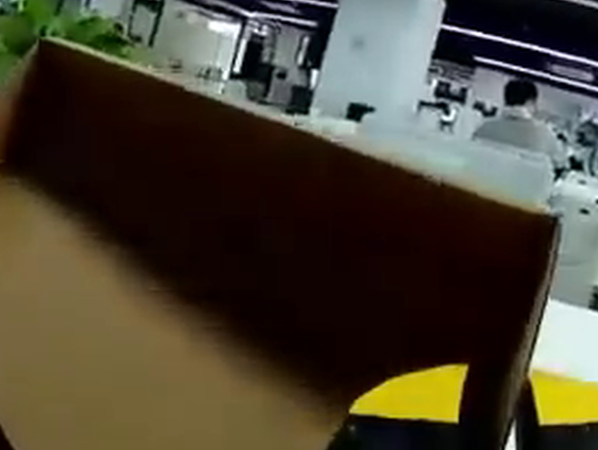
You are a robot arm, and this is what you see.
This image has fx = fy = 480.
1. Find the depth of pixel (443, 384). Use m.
0.099m
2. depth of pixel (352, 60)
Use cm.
513.1cm
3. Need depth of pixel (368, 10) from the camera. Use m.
4.956m
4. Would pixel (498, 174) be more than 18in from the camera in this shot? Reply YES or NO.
YES
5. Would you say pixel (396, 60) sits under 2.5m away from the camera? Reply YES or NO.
NO
